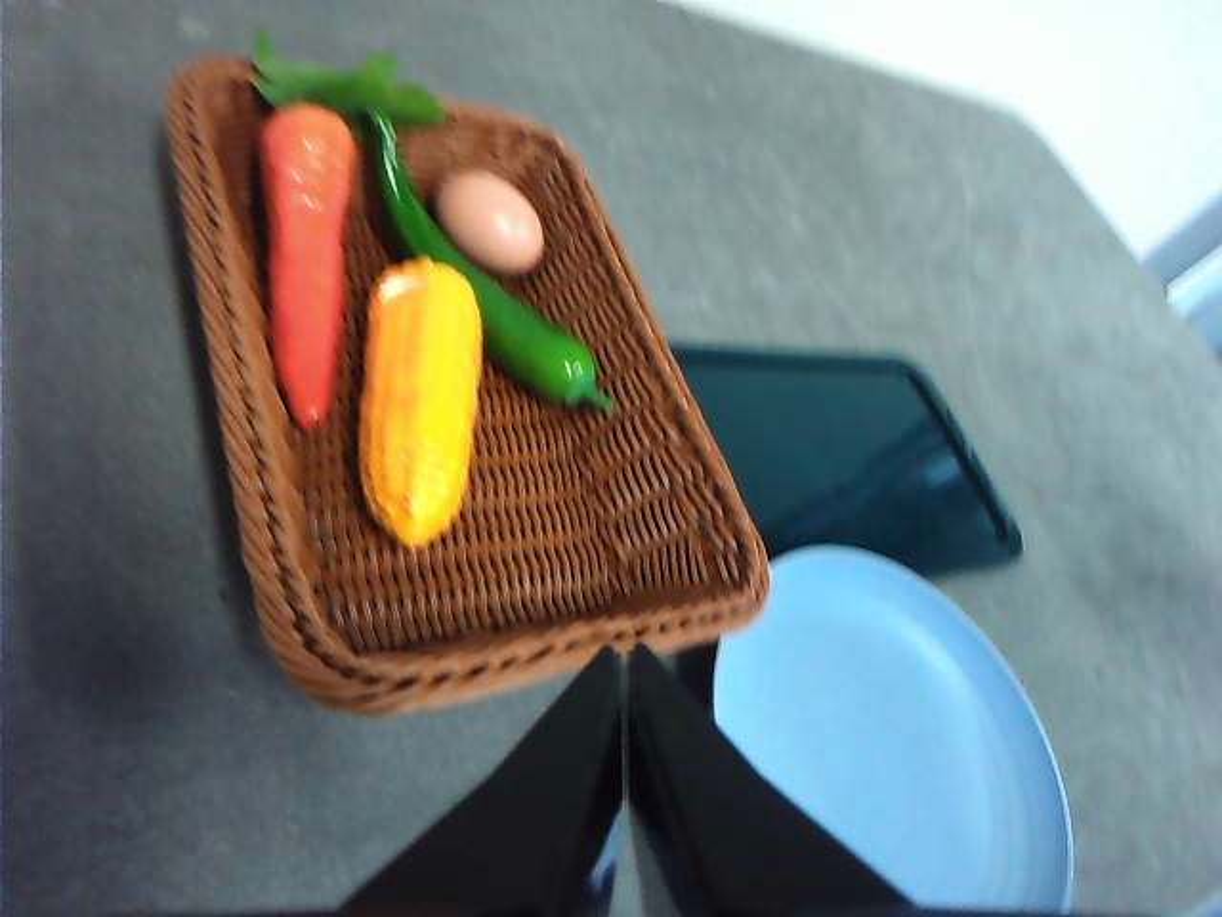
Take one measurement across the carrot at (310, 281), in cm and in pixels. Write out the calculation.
Real size ≈ 14.0 cm
Endpoints: (310, 104), (310, 428)
Apparent size = 428 - 104 = 324 px
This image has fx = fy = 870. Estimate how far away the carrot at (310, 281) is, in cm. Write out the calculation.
Distance from the camera = focal length × real size / apparent size = 870 × 14.0 / 324 = 37.6 cm
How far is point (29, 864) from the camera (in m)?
0.249
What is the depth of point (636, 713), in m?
0.103
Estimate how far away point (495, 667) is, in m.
0.277
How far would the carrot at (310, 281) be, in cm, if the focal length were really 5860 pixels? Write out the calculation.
Distance from the camera = focal length × real size / apparent size = 5860 × 14.0 / 324 = 253.2 cm
